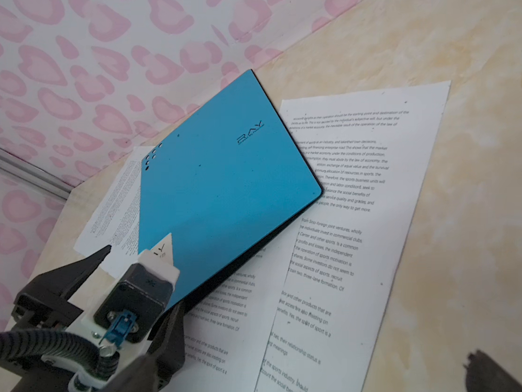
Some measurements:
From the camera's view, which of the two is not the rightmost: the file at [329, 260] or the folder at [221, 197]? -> the folder
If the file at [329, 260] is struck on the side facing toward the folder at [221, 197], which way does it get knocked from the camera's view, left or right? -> right
